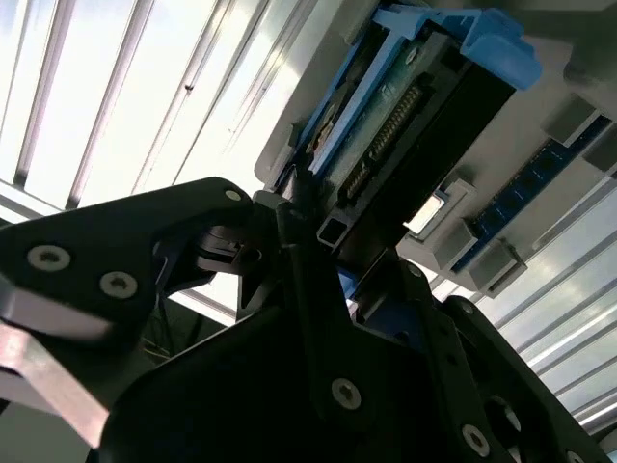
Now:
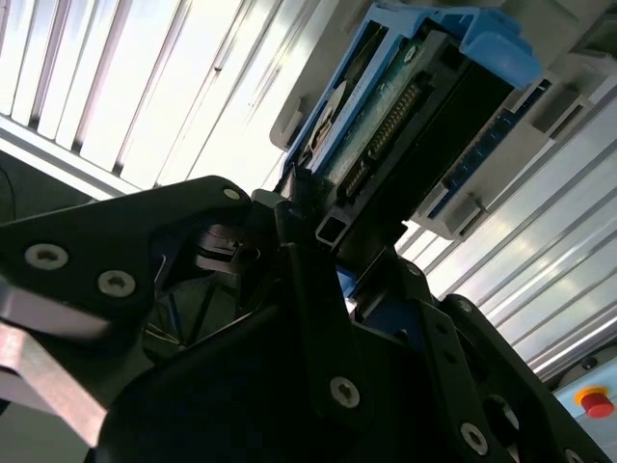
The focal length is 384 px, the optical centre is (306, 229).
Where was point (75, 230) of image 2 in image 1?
on the gripper
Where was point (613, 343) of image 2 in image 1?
out of view
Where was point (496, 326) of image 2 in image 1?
hidden
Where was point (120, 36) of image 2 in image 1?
[65, 45]
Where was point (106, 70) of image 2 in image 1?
[50, 88]
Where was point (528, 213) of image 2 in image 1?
[572, 261]
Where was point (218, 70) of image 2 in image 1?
[189, 89]
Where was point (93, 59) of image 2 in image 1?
[33, 73]
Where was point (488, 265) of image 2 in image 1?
[518, 319]
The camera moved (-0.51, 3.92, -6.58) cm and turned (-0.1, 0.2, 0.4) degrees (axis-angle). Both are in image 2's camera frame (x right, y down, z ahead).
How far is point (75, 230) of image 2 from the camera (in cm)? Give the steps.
Same point in image 1: it moves with the camera, so can't triangulate
Estimated depth ≈ 7.3 cm
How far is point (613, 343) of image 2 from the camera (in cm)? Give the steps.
Same point in image 1: out of view, so can't triangulate
Estimated depth ≈ 44.0 cm
